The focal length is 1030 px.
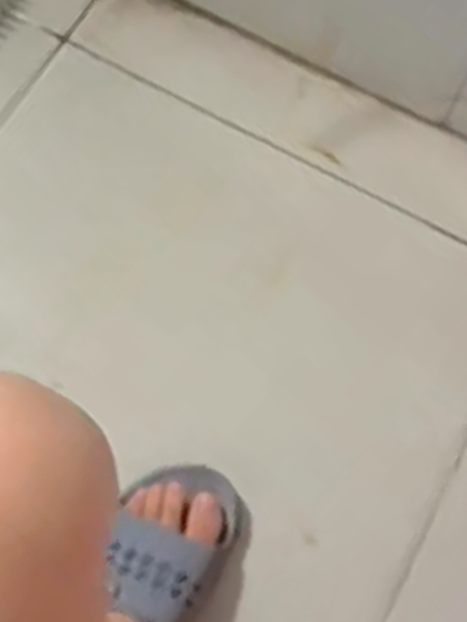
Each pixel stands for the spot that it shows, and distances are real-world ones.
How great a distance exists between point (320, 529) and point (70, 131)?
42.7cm

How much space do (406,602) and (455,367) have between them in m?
0.20

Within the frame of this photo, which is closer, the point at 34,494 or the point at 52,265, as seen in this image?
the point at 34,494

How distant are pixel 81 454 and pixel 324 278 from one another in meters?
0.55

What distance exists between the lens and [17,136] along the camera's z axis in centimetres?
96.9

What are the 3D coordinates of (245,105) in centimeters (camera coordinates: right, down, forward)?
(1.1, -19.8, 98.7)

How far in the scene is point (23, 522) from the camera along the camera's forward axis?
36.6cm

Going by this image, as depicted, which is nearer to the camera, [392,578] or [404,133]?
[392,578]

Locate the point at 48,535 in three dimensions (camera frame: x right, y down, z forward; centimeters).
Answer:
(-6.5, 7.9, 37.2)

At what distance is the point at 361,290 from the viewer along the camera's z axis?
916mm

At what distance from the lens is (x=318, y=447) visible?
34.68 inches

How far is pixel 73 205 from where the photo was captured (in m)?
0.95

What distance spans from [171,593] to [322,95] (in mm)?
493

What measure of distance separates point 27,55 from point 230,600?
21.16 inches

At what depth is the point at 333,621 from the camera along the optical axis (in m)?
0.85

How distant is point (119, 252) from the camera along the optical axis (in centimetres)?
93.0

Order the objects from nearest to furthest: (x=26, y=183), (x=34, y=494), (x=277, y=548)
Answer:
(x=34, y=494) < (x=277, y=548) < (x=26, y=183)

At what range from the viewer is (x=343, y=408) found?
0.89 metres

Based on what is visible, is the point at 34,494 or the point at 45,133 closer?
the point at 34,494

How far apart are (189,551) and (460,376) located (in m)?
0.28

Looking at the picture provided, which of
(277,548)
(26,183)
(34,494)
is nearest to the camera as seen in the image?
(34,494)

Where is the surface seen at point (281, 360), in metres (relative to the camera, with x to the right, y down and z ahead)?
(0.041, 0.041, 0.896)

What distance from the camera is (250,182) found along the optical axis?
0.94m
